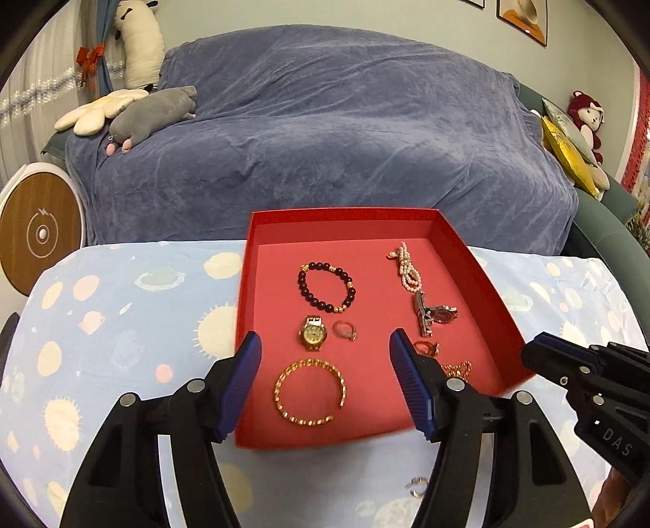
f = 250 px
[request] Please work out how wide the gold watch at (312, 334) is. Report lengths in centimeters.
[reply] 2.2 cm wide.
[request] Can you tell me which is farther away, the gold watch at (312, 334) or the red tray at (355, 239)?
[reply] The red tray is farther.
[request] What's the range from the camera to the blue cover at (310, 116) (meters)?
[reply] It's roughly 0.808 m from the lens.
